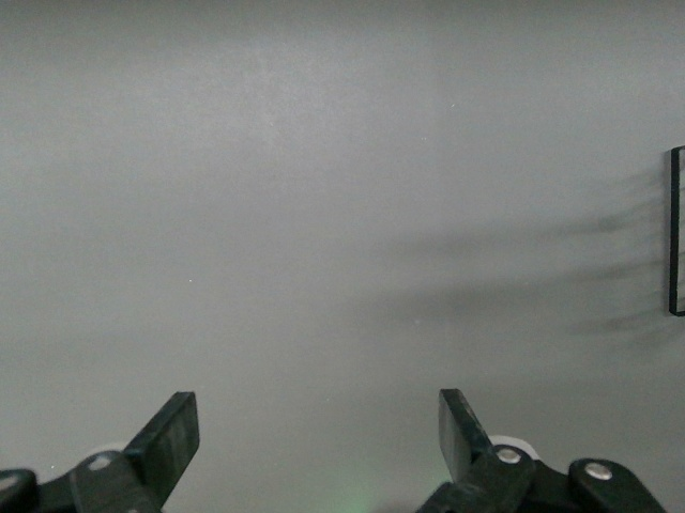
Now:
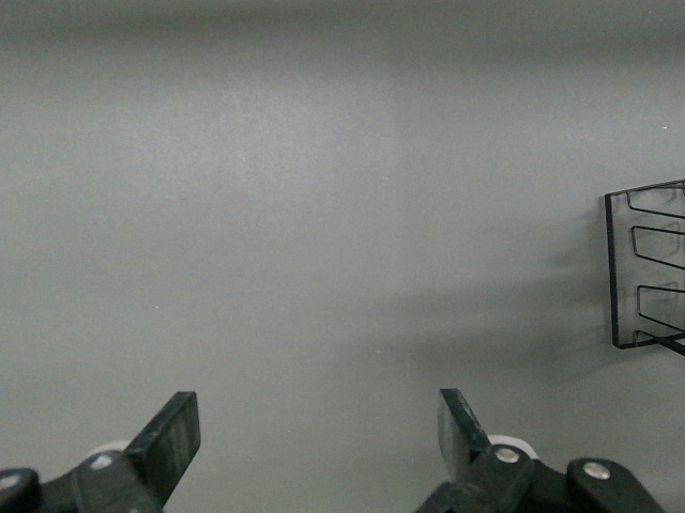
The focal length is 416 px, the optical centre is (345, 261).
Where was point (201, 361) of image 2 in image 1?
[238, 333]
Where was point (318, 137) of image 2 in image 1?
[350, 95]
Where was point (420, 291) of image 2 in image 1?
[461, 259]
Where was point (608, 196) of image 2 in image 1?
[676, 150]
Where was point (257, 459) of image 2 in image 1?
[297, 425]
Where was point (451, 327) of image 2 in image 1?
[493, 296]
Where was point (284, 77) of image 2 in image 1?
[311, 29]
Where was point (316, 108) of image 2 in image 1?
[347, 63]
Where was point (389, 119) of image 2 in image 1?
[428, 72]
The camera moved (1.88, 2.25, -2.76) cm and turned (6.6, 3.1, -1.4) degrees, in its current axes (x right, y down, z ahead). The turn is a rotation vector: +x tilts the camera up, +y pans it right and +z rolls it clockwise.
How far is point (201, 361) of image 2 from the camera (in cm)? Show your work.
Match in image 1: (238, 333)
Lens distortion: small
Without the rotation = (238, 333) rotated by (-6.6, -3.1, 1.4) degrees = (208, 382)
Parallax in y = 382 - 361 = 21 px
Pixels from centre = 382 - 261 = 121 px
Depth = (focal length × move down - pixels from centre × move ahead) / parallax = (416 × 2.25 - 121 × (-2.76)) / 21 = (936 - (-333.96)) / 21 = 1269.96 / 21 = 60.5 cm
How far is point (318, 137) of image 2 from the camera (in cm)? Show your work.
Match in image 1: (350, 95)
Lens distortion: small
Without the rotation = (350, 95) rotated by (-6.6, -3.1, 1.4) degrees = (331, 148)
Parallax in x = 331 - 318 = 13 px
Pixels from centre = 331 - 345 = -14 px
Depth = (focal length × move right - pixels from centre × move ahead) / parallax = (416 × 1.88 - (-14) × (-2.76)) / 13 = (782.08 - 38.64) / 13 = 743.44 / 13 = 57.2 cm
